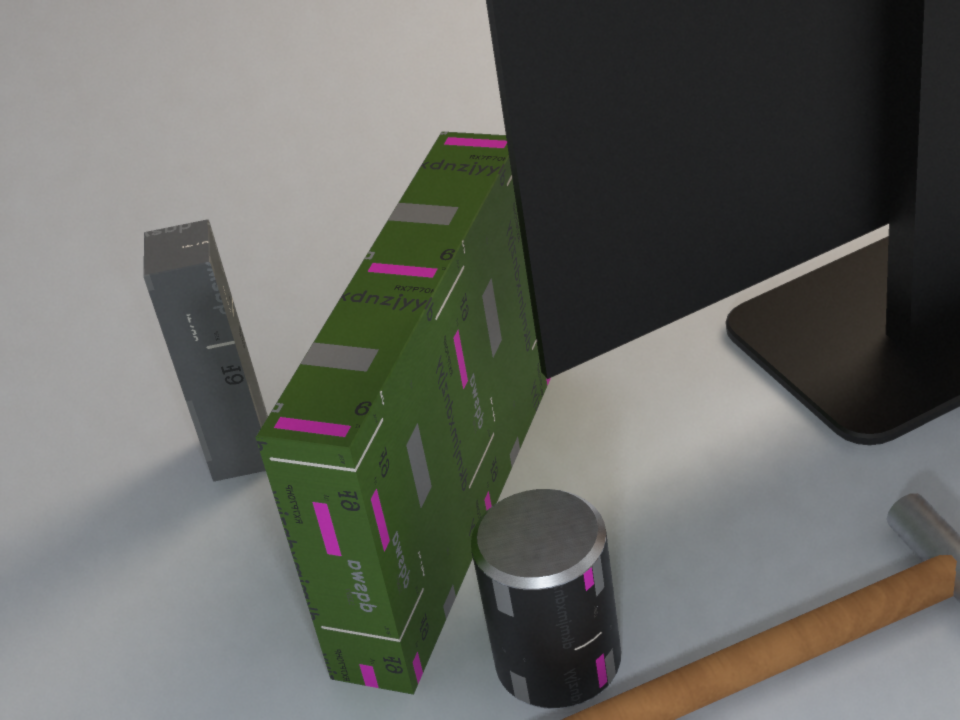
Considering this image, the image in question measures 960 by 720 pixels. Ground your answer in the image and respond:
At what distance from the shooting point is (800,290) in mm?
1152

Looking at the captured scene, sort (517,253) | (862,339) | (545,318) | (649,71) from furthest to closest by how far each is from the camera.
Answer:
1. (862,339)
2. (517,253)
3. (545,318)
4. (649,71)

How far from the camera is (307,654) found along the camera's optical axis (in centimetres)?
96.7

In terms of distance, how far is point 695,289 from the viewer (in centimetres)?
99.3

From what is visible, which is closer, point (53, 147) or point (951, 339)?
point (951, 339)

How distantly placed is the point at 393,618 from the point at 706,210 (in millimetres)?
306

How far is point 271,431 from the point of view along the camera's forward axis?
32.42 inches

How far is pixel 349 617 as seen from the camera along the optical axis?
90.1 centimetres

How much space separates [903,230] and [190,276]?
1.495 ft

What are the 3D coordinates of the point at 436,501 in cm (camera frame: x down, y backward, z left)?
(8.3, -93.3, 2.5)

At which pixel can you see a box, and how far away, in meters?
(408, 416), 0.877 meters

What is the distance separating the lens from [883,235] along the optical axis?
120.4cm

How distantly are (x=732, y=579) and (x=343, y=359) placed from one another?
28.3 centimetres

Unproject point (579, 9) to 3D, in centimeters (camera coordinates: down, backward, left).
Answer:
(-18.4, -83.9, -5.2)

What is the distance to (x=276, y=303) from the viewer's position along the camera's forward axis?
4.083 feet

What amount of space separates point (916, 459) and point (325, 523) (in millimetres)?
400

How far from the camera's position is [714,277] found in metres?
0.995

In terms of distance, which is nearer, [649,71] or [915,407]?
[649,71]
